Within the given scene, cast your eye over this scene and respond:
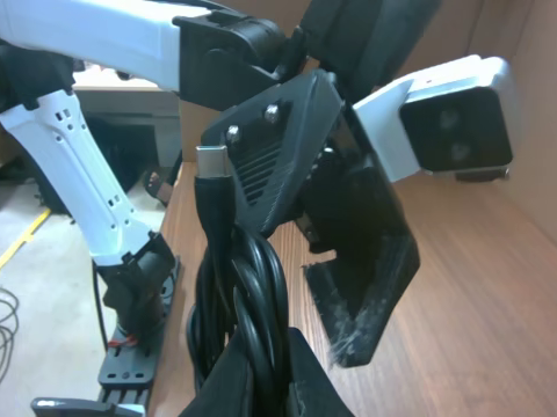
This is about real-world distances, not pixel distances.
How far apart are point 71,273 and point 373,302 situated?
1.915 m

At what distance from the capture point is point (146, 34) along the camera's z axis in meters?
0.259

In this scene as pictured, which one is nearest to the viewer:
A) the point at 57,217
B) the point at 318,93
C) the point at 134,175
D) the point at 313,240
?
the point at 318,93

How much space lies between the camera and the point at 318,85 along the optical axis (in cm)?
15.5

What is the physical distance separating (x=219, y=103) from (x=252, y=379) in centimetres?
21.7

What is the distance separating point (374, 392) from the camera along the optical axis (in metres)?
0.496

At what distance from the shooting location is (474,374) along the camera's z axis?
1.715ft

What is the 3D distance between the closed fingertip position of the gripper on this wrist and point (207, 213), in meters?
0.037

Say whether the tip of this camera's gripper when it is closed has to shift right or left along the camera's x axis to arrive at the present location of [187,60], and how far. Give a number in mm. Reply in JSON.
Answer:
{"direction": "left", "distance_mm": 60}

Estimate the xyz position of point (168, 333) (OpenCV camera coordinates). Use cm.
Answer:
(-16.4, 18.6, 55.8)

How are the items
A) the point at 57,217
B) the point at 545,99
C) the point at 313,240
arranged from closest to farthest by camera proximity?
the point at 313,240 < the point at 545,99 < the point at 57,217

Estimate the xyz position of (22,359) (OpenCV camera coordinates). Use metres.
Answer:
(-0.972, 0.575, 1.396)

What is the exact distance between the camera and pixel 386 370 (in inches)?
20.59

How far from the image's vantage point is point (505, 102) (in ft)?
0.521

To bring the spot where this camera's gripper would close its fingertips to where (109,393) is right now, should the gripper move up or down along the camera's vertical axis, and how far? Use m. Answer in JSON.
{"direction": "down", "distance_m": 0.197}

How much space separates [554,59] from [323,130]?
0.852m

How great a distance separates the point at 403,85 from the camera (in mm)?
191

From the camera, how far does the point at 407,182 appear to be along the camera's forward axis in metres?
0.957

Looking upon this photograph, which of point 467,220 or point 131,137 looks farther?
point 131,137

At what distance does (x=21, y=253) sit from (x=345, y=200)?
2160mm

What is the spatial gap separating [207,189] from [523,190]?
0.952 metres

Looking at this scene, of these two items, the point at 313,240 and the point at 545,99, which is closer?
the point at 313,240

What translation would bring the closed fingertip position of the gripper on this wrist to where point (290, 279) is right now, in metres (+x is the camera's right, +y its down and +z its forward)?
(0.023, 0.090, 0.565)

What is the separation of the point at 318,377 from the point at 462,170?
0.505 feet

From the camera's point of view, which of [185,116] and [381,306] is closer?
[381,306]

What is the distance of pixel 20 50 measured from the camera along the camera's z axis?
329 mm

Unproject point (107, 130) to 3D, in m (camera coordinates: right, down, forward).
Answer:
(-0.999, -0.457, 2.167)
